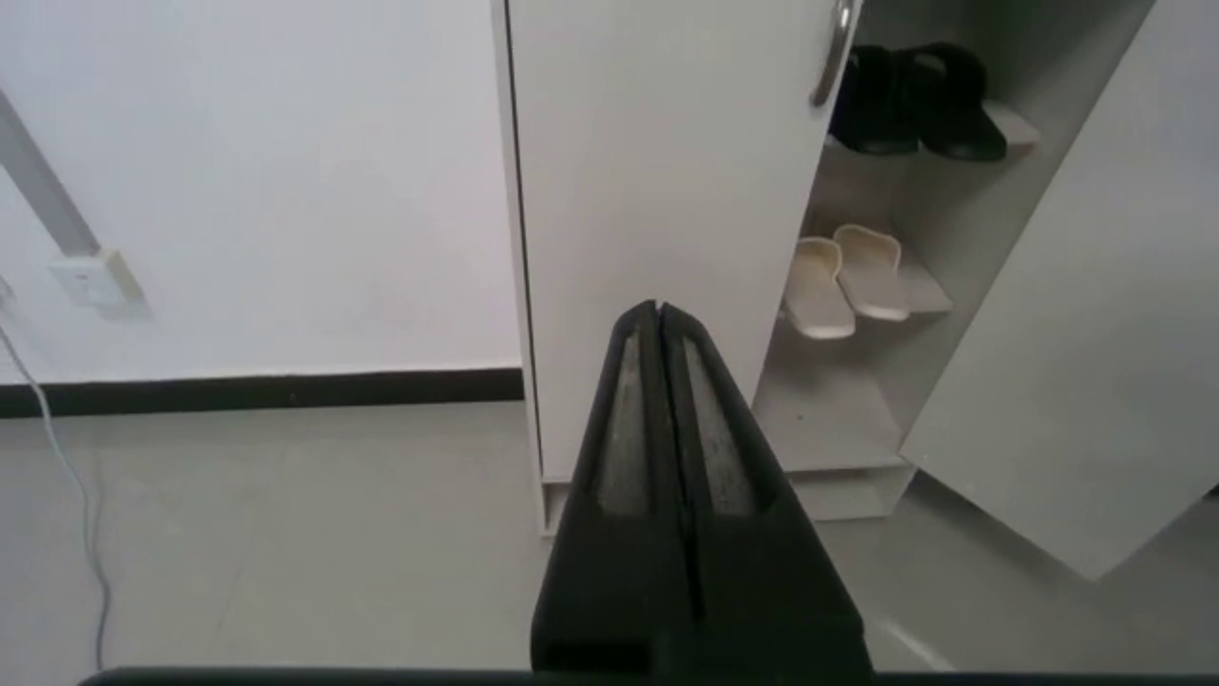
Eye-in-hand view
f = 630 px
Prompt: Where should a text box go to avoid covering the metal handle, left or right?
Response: Left.

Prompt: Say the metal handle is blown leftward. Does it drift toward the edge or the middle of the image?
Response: The middle.

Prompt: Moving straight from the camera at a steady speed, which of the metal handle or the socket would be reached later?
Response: The socket.

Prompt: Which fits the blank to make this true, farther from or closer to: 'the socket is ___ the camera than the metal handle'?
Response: Farther from.

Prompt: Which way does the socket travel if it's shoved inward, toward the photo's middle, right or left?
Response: Right.

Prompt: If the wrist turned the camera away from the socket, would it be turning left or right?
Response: Right.

